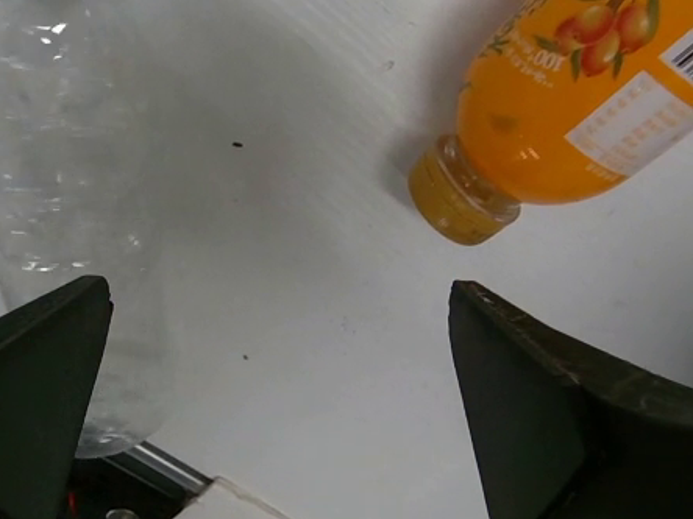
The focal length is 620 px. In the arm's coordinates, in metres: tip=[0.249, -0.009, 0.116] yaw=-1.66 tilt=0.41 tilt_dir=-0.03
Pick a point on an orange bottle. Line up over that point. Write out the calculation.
Orange bottle: pixel (598, 47)
Spot straight below the gripper: (293, 141)
Offset right in the picture ≈ 0.085 m
Offset up in the picture ≈ 0.051 m
Picture right, in the arm's axes = (cos(yaw), sin(yaw)) = (cos(-1.66), sin(-1.66)) = (-0.089, -0.996)
Picture up, in the arm's axes = (-sin(yaw), cos(yaw)) = (0.996, -0.089)
Move = offset right · picture right + offset up · picture up = 0.085 · (-0.089, -0.996) + 0.051 · (0.996, -0.089) = (0.043, -0.089) m
Goal = tip + move = (0.249, -0.009) + (0.043, -0.089) = (0.292, -0.098) m
Distance to move = √(0.043² + (-0.089)²) = 0.099 m
Lined up before moving (within 0.02 m)? 0.099 ≥ 0.02, so no
